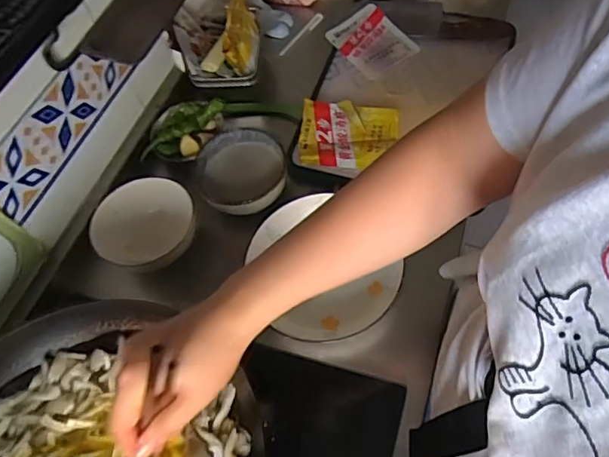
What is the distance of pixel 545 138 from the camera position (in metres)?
0.29

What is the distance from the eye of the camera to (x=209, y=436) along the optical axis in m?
0.53

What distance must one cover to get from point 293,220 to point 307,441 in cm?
43.3

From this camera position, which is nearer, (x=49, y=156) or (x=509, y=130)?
(x=509, y=130)

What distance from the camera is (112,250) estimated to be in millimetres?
746

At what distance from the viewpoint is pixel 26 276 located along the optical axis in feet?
2.31

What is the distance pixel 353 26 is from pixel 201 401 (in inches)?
27.43

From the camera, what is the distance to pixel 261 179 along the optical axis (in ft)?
2.46

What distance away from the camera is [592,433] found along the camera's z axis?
0.784 feet

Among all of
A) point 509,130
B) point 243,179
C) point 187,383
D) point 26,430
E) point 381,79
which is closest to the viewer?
point 509,130

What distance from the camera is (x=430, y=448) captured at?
456 millimetres

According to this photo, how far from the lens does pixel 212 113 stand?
0.83 metres

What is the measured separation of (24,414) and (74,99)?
359 mm

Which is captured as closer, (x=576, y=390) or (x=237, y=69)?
(x=576, y=390)

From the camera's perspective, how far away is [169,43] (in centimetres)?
76.6

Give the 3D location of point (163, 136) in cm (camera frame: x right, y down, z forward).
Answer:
(-20.1, -14.1, 80.5)

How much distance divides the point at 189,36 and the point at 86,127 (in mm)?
215

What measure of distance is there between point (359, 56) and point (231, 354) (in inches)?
24.16

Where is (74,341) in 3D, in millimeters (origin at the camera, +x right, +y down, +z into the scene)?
(-227, 110, 597)

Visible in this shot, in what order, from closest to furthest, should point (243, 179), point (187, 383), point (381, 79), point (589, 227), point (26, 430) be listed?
1. point (589, 227)
2. point (187, 383)
3. point (26, 430)
4. point (243, 179)
5. point (381, 79)

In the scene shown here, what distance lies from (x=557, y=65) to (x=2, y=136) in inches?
22.92

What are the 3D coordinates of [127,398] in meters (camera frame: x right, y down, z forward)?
(-0.117, 0.114, 0.404)

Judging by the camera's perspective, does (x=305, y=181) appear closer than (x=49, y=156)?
No
